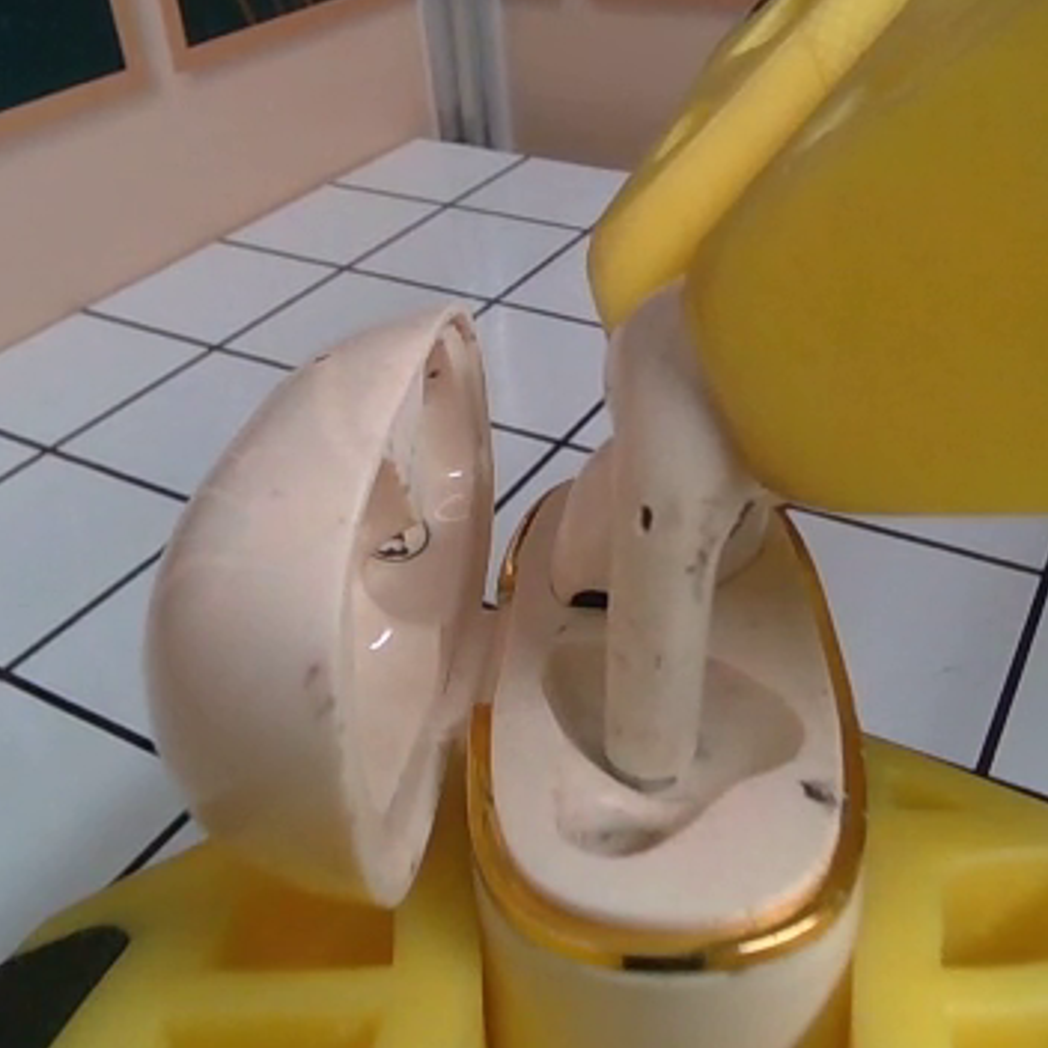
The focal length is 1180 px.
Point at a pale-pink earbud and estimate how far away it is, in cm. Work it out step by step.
Location: (662, 549)
Endpoints: (682, 779), (687, 320)
Span in the image = √((687 - 682)² + (779 - 320)²) = 459 px
Actual span ≈ 2.7 cm
Depth = focal length × actual span / span in the image = 1180 × 2.7 / 459 = 6.9 cm
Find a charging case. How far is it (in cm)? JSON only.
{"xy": [668, 802], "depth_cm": 6.8}
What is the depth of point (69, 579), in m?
0.432
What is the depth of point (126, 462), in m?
0.497
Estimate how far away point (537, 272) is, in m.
0.645
